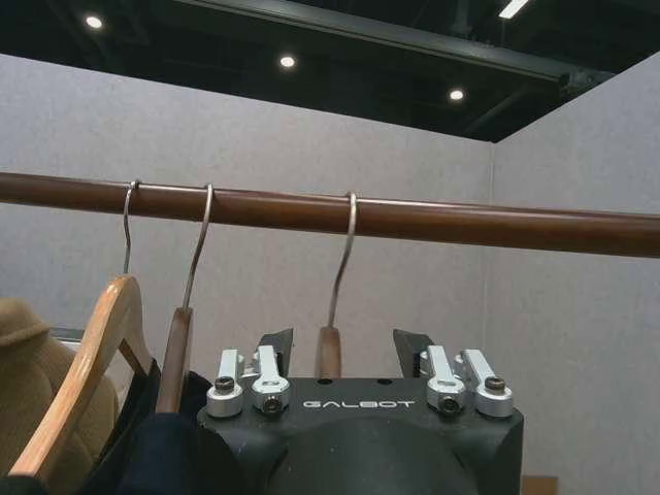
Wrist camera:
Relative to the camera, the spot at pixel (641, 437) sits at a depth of 93 cm.
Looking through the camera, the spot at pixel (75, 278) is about 175 cm away.
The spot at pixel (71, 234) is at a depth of 175 cm.
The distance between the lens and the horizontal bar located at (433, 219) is 24 cm.
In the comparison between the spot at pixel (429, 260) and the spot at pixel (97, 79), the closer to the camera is the spot at pixel (429, 260).
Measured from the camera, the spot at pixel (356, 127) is 195 cm away.
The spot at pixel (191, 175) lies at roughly 185 cm from the camera.
